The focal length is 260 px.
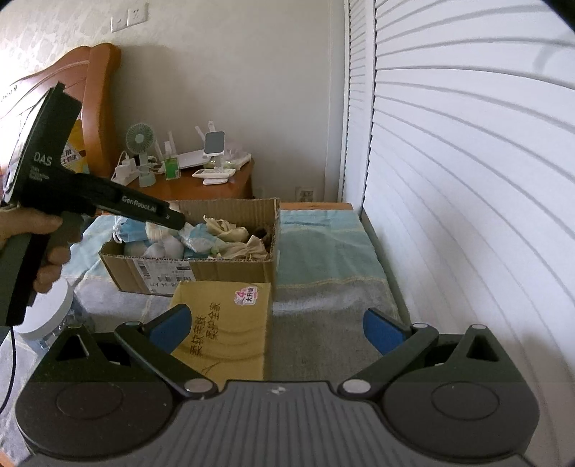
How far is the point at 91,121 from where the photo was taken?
0.712 metres

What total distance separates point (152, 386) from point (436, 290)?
26.2 centimetres

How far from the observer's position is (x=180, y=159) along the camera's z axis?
91.2 centimetres

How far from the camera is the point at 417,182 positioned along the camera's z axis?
28.0 centimetres

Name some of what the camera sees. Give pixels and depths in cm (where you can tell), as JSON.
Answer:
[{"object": "flat brown carton", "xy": [226, 331], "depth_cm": 20.9}, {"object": "white lid", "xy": [50, 313]}, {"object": "cloth-covered table", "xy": [323, 259], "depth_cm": 37.1}, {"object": "cardboard box", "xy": [230, 271], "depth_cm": 28.5}]

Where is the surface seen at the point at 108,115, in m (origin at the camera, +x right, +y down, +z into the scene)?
(-0.634, -0.491, 0.770)

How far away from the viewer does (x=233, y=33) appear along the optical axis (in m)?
0.725

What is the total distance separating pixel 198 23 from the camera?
27.38 inches

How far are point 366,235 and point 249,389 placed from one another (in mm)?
403

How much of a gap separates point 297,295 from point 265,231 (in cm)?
12.3

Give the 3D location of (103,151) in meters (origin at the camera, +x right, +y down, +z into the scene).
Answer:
(-0.633, -0.347, 0.781)

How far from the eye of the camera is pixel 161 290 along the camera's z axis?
316mm

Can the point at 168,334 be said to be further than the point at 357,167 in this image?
No

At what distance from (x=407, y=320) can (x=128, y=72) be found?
1.193 metres

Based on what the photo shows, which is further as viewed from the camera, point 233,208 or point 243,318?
point 233,208

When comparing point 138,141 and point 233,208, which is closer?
point 233,208

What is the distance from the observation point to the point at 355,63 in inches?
24.92

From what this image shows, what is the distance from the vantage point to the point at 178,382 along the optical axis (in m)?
0.056
